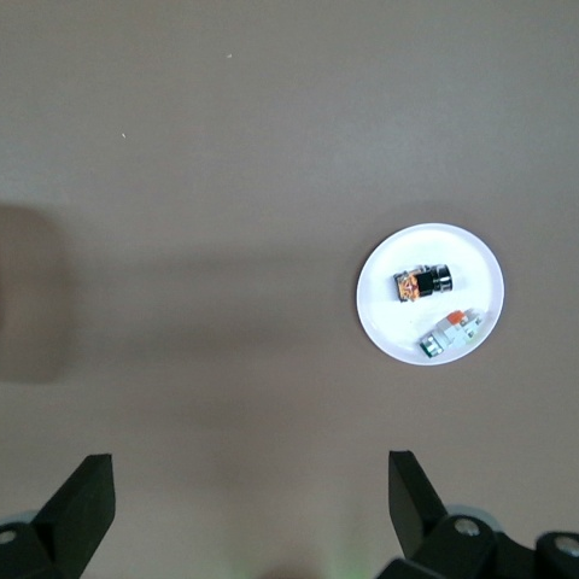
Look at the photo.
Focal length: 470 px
Query: What's the white plate at <395, 325>'s width in cm? Roughly is fine. Tell me briefly.
Result: Just about 18 cm.
Query: Depth to the white plate at <395, 325>, please. Measure in cm. Roughly is fine. Tell me briefly.
Result: The depth is 62 cm.
